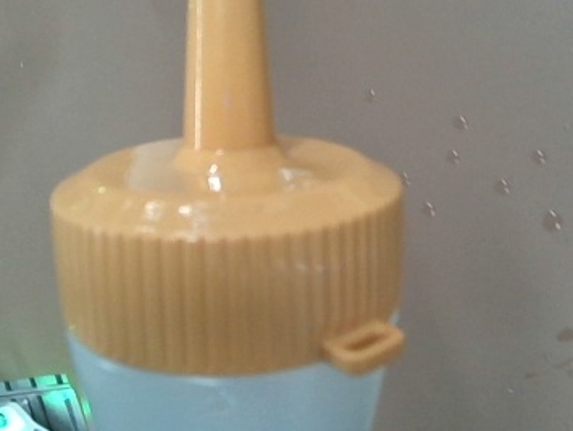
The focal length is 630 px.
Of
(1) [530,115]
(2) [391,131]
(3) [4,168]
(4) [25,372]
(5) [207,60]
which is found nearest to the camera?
(5) [207,60]

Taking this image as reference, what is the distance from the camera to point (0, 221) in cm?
65.0

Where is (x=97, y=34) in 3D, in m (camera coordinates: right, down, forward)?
(-0.169, -0.162, 0.554)

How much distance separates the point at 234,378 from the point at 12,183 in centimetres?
61.5

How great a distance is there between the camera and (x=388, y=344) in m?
0.084

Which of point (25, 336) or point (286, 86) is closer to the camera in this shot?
point (286, 86)

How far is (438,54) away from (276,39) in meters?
0.128

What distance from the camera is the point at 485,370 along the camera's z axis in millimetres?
478

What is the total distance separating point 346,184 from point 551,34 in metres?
0.381

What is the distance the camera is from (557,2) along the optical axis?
40.3 centimetres

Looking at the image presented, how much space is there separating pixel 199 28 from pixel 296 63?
41.1 cm

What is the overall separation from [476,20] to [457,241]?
0.160 metres

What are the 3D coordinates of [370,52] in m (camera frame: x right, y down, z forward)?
(0.063, -0.122, 0.460)

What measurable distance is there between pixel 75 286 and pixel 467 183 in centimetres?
40.3

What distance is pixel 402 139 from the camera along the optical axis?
0.465m

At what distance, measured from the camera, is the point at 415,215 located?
473 mm

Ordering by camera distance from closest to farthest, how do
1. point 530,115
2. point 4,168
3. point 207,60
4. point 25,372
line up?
point 207,60, point 530,115, point 4,168, point 25,372

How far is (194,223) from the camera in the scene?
75 mm

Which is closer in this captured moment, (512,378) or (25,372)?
(512,378)

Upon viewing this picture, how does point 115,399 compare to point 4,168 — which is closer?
point 115,399

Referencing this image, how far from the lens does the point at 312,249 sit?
7.7cm

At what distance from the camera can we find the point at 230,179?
0.272ft

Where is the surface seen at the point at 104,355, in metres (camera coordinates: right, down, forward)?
(-0.024, 0.018, 0.084)
